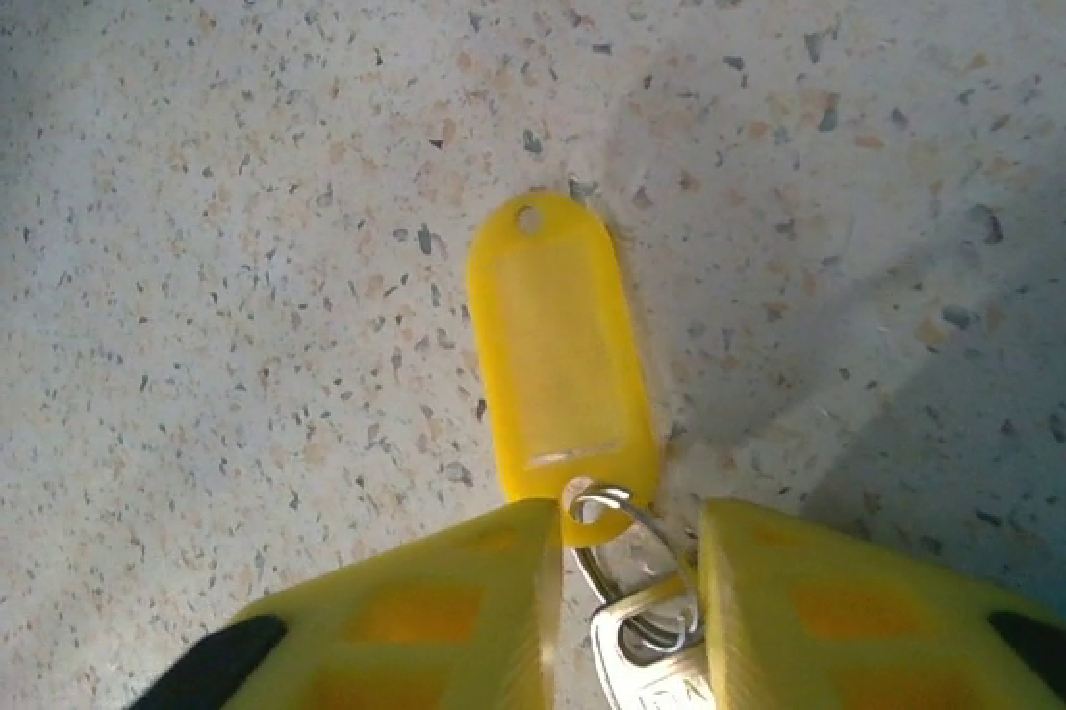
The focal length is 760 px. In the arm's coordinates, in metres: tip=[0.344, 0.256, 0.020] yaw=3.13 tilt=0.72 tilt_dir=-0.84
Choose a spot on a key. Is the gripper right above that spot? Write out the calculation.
Key: at (664, 682)
Going straight down, the gripper lands at: (657, 520)
Error right in the picture ~ 0.000 m
Error up in the picture ~ -0.021 m
Picture right, in the arm's axes = (cos(yaw), sin(yaw)) = (cos(3.13), sin(3.13)) = (-1.000, 0.012)
Picture up, in the arm's axes = (-sin(yaw), cos(yaw)) = (-0.012, -1.000)
Move = error right * picture right + error up * picture up = 0.000 * (-1.000, 0.012) + (-0.021) * (-0.012, -1.000) = (0.000, 0.021) m
New position = tip + move = (0.344, 0.256) + (0.000, 0.021) = (0.344, 0.277) m
Distance to move = sqrt(0.000**2 + 0.021**2) = 0.021 m
Lined up (within 0.02 m)? 0.021 >= 0.02, so no
